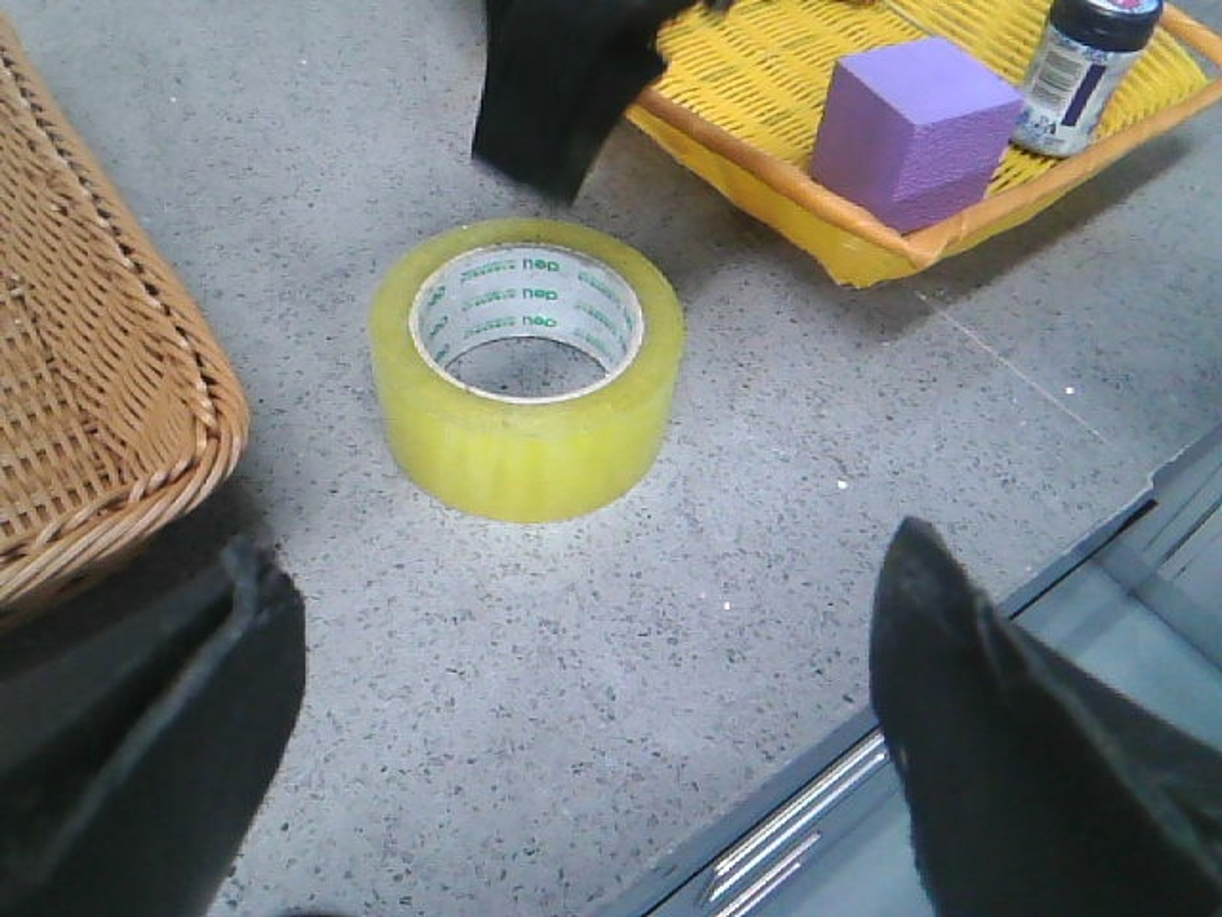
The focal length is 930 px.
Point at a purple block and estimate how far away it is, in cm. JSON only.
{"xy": [915, 125], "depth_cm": 38.5}
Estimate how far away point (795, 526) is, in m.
0.338
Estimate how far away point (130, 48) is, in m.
0.507
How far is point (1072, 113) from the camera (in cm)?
47.1
